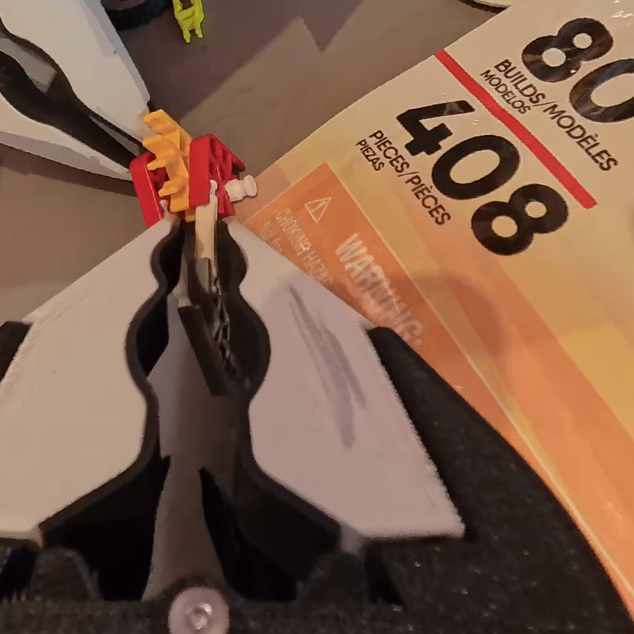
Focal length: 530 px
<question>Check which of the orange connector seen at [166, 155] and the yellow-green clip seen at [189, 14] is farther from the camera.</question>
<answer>The yellow-green clip.</answer>
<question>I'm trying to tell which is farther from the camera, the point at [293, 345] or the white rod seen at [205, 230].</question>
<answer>The white rod seen at [205, 230].</answer>
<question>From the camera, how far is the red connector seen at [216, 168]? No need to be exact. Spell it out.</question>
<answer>Fifteen centimetres.</answer>
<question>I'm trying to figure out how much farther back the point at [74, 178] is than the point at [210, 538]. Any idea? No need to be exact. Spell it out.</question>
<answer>Three centimetres.</answer>
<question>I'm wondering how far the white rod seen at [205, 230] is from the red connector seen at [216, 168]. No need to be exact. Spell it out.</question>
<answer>Two centimetres.</answer>
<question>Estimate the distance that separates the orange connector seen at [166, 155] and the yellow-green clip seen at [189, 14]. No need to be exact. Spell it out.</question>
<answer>Seven centimetres.</answer>
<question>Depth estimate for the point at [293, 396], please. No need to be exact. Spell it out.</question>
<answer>Eight centimetres.</answer>
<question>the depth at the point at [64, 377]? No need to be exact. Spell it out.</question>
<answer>Eight centimetres.</answer>
